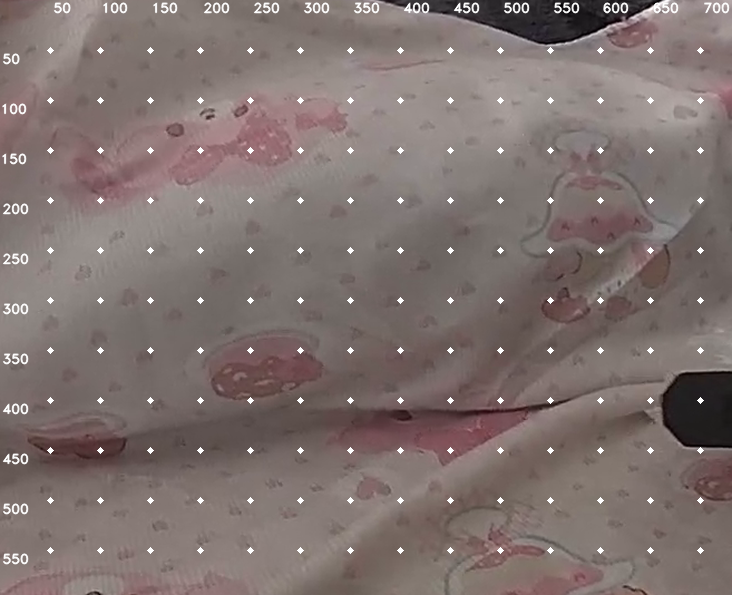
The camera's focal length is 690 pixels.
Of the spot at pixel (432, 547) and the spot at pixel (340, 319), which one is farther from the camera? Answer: the spot at pixel (340, 319)
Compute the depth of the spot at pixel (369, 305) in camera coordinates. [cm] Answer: 18.3 cm
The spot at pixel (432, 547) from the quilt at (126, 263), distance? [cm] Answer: 10.4 cm
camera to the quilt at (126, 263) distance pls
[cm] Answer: 16.8 cm
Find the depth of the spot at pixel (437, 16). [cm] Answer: 27.5 cm
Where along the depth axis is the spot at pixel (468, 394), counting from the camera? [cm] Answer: 20.3 cm
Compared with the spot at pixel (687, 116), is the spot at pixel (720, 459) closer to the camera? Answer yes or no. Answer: yes
